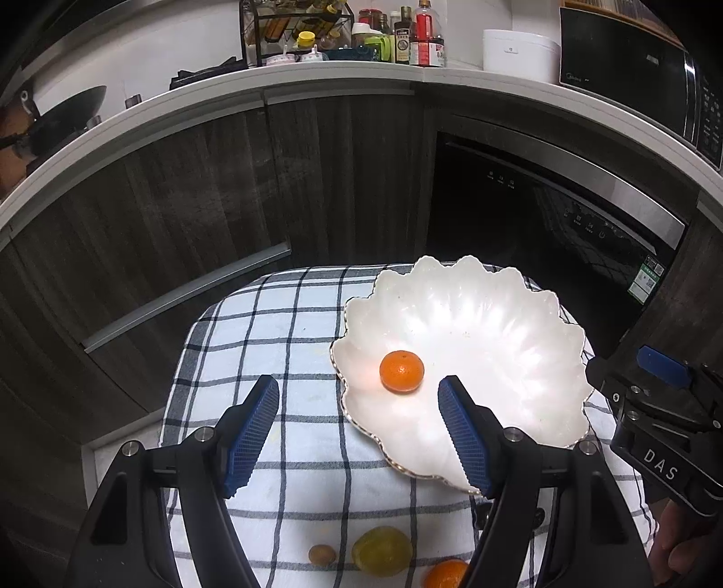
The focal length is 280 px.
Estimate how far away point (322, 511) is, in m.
0.205
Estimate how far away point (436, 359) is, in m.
0.316
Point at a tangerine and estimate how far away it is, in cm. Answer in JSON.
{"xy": [400, 368], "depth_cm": 26.9}
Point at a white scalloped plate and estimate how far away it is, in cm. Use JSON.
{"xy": [473, 323], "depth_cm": 34.5}
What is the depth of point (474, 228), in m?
0.627
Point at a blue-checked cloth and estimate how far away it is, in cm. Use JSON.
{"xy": [322, 482], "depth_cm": 22.6}
